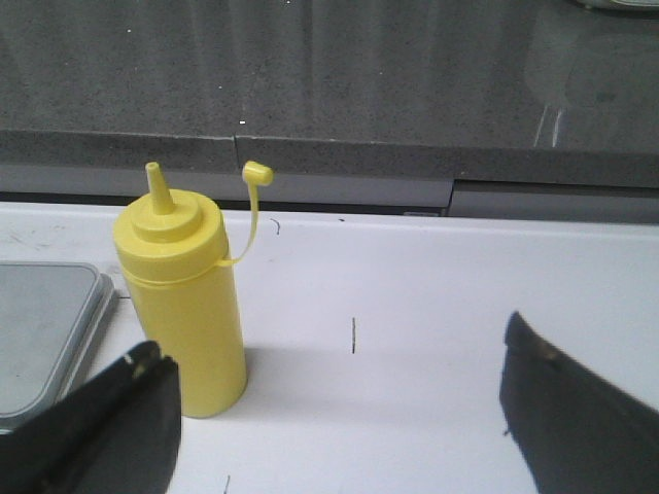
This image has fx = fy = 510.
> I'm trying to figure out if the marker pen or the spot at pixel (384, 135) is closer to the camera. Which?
This photo doesn't show any marker pen.
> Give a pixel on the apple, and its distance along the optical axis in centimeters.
I'd need a view that shows the apple, and this one doesn't.
